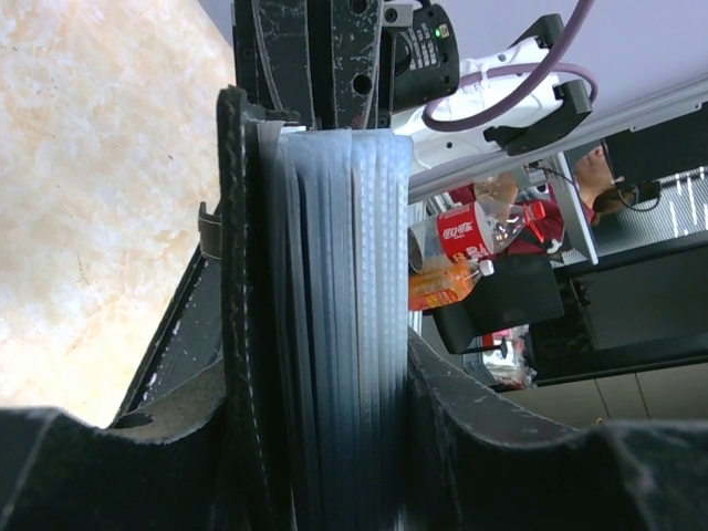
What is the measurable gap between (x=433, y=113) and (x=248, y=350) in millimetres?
341

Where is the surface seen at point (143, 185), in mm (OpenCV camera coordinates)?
(-232, -88, 514)

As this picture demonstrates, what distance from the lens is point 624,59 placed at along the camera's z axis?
2.474 feet

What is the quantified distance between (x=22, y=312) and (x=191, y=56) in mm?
435

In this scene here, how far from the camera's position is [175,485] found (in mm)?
50

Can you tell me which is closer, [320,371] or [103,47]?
[320,371]

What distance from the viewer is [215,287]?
0.567 metres

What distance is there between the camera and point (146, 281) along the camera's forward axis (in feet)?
1.591

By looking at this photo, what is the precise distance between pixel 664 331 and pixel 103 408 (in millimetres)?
4908

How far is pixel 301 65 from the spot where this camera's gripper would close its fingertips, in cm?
10.6

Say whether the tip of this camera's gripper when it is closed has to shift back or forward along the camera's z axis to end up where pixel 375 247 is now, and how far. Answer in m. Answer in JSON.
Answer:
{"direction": "back", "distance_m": 0.058}

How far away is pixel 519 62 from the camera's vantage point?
406 mm

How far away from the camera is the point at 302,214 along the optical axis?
0.085 metres

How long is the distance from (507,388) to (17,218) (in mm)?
4347

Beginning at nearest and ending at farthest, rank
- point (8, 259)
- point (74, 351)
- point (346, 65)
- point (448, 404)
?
point (448, 404) → point (346, 65) → point (8, 259) → point (74, 351)

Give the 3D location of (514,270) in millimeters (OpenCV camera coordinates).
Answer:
(968, 30, 2928)

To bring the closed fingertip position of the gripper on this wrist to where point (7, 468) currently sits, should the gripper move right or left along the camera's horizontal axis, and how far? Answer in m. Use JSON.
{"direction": "left", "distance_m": 0.016}

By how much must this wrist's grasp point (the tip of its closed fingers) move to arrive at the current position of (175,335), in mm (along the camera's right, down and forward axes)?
(-183, 55, 349)

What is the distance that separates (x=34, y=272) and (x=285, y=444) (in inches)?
15.31

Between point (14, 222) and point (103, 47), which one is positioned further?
point (103, 47)

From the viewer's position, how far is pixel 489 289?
295.6 cm

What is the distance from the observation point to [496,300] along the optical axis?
2943mm

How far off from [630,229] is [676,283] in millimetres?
667

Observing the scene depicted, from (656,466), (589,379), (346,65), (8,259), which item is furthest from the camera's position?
(589,379)

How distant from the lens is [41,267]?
392 millimetres

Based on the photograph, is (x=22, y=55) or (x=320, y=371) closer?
(x=320, y=371)

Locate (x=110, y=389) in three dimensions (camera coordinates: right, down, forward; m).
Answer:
(-0.220, 0.112, 0.418)
